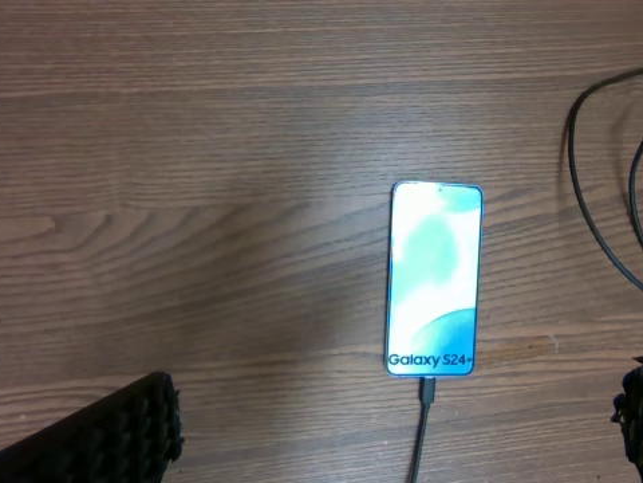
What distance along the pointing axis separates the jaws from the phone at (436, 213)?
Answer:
25.7 centimeters.
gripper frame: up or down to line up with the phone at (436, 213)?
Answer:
Down.
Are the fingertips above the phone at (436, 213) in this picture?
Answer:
No.
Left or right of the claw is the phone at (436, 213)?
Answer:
Right.
